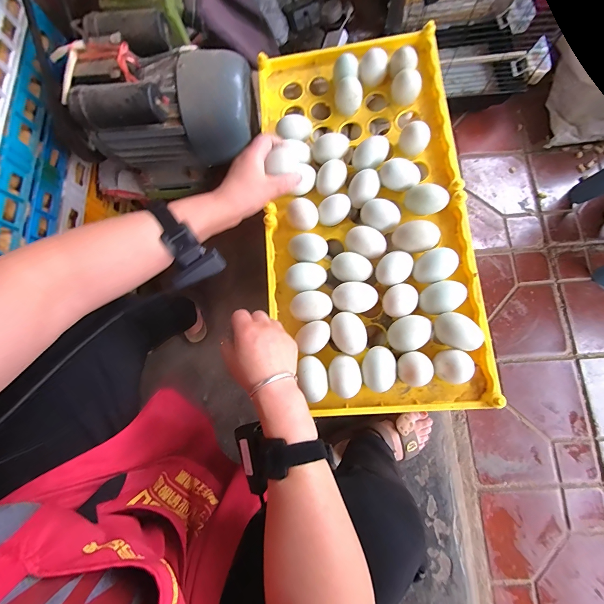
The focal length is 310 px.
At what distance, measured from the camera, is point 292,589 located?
255mm

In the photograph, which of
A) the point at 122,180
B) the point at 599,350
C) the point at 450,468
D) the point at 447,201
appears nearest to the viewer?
the point at 447,201

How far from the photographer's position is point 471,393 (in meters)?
0.412

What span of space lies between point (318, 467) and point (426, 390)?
0.194 m

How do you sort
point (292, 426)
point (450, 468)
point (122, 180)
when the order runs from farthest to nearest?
point (450, 468)
point (122, 180)
point (292, 426)

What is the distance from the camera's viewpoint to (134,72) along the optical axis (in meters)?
0.466

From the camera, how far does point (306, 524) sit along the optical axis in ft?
0.901

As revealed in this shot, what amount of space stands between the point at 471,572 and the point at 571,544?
0.270m

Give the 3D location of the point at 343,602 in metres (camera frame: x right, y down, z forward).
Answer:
(0.032, 0.234, 0.240)

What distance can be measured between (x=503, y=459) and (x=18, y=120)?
1240 mm

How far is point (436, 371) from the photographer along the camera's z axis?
1.297 feet

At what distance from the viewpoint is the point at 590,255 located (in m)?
0.887

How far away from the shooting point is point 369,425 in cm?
71.2

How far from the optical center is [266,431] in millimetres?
314

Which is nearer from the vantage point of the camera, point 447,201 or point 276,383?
point 276,383

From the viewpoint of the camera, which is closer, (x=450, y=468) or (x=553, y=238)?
(x=450, y=468)

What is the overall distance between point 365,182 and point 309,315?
217mm

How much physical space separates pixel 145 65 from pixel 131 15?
0.231ft

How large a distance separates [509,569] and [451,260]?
0.809m

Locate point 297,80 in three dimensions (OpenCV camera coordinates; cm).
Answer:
(-0.7, -38.8, 54.1)

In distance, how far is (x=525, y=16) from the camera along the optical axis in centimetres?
92.0

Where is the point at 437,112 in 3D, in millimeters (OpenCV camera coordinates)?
(214, -300, 488)

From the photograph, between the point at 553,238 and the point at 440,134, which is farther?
the point at 553,238
